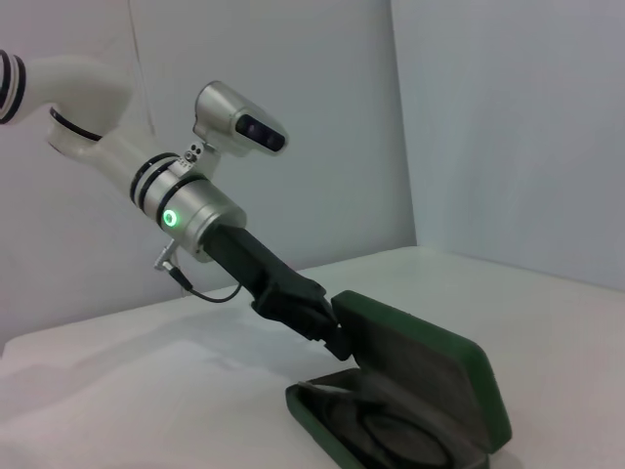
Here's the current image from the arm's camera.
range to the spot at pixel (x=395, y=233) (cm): 93.4
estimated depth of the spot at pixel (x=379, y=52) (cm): 85.8
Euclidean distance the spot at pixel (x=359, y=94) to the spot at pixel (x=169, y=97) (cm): 27.2
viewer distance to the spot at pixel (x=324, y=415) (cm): 43.1
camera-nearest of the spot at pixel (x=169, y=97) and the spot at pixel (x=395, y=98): spot at pixel (x=169, y=97)
